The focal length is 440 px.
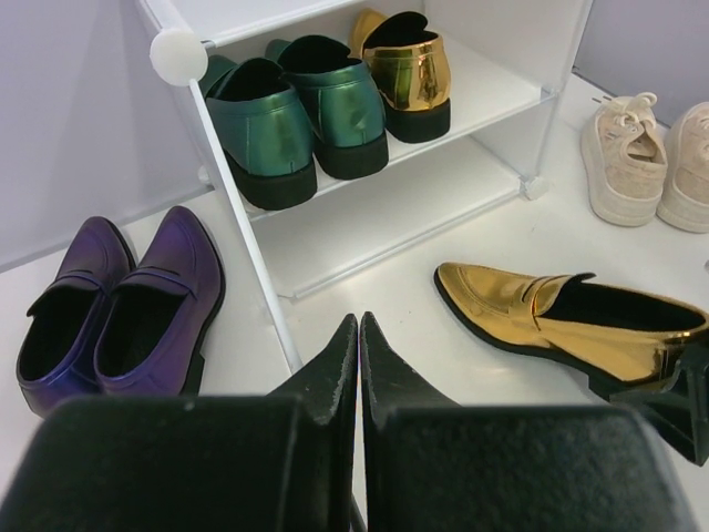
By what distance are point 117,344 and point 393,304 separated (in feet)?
1.011

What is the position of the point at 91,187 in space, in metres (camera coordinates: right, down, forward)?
(-0.388, -0.116, 0.623)

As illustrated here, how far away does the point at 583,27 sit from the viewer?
1.547 ft

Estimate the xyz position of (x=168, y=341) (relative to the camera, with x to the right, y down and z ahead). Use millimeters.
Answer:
(-191, 74, 433)

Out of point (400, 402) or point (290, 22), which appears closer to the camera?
point (400, 402)

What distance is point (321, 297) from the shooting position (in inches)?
21.82

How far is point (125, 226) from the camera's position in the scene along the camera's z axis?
0.655 meters

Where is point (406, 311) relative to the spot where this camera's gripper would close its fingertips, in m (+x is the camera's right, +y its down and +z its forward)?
(0.057, 0.035, 0.386)

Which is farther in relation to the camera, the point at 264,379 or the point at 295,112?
the point at 264,379

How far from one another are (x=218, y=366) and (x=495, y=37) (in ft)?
1.817

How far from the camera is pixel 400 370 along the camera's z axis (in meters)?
0.095

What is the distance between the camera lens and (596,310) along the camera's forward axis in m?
0.412

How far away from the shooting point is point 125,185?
645mm

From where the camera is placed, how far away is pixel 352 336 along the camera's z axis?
4.70 inches

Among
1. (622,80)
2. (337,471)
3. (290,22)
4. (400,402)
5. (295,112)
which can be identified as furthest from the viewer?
(622,80)

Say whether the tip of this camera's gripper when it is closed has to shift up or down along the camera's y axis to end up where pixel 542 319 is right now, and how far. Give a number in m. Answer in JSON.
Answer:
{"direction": "down", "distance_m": 0.032}

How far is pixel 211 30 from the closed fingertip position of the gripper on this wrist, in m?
0.286

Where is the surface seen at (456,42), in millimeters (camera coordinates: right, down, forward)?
(143, -335, 643)

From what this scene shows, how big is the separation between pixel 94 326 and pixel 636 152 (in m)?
0.708

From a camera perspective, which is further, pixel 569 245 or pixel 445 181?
pixel 445 181

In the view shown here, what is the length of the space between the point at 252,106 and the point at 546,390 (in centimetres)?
41.1

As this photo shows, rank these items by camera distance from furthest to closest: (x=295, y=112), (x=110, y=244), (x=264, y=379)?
(x=110, y=244)
(x=264, y=379)
(x=295, y=112)

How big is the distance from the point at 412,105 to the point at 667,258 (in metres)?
0.388

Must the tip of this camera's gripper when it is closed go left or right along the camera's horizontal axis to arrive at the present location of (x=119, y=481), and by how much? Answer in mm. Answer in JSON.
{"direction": "left", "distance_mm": 16}

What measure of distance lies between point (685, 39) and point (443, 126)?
1.724 feet

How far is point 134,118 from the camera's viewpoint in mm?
588

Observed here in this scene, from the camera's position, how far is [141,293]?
476mm
